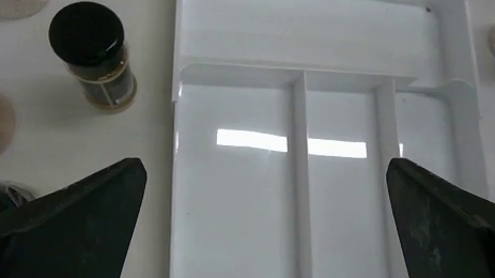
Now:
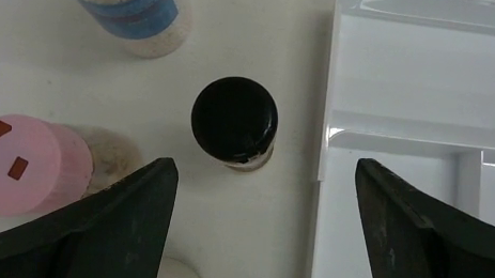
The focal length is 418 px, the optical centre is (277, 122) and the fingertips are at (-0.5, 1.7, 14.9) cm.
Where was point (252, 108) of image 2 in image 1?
[102, 25]
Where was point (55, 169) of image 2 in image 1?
out of view
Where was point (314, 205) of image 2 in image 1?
[174, 129]
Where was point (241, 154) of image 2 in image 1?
[93, 60]
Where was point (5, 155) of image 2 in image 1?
out of view
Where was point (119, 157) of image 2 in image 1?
out of view
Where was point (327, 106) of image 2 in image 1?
[176, 50]
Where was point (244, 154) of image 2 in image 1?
[95, 60]
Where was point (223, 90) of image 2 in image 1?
[76, 11]
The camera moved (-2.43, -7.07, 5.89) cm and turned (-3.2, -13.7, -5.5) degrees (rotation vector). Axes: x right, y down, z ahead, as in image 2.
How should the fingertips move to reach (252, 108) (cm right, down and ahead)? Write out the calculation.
Same point in image 1: (102, 25)
Lens distortion: small
Corrected for the turn = (102, 25) rotated by (3.2, 13.7, 5.5) degrees = (219, -4)
Parallax in y = -4 - 108 = -112 px
Pixels from centre = -4 - 122 = -126 px
Depth = (focal length × move down - pixels from centre × move ahead) / parallax = (418 × (-7.07) - (-126) × 5.89) / (-112) = (-2955.26 - (-742.14)) / (-112) = -2213.12 / (-112) = 19.8 cm
Right of the camera = (x - centre x) × depth / focal length = (252 - 277) × 19.8 / 418 = -1.2 cm
Down from the camera = (y - centre y) × depth / focal length = (108 - 122) × 19.8 / 418 = -0.7 cm
From the fingertips = (right, down, depth) - fingertips = (-1.2, -0.7, 19.8) - (-0.5, 1.7, 14.9) = (-0.7, -2.4, 4.9) cm
Between the fingers? no
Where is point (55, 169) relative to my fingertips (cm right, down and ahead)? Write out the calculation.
Same point in image 1: out of view, so can't triangulate
Depth ≈ 18.5 cm
Right of the camera ≈ -10.0 cm
Down from the camera ≈ 2.1 cm
From the fingertips = (right, down, depth) - fingertips = (-10.0, 2.1, 18.5) - (-0.5, 1.7, 14.9) = (-9.5, 0.4, 3.6) cm
Between the fingers? no
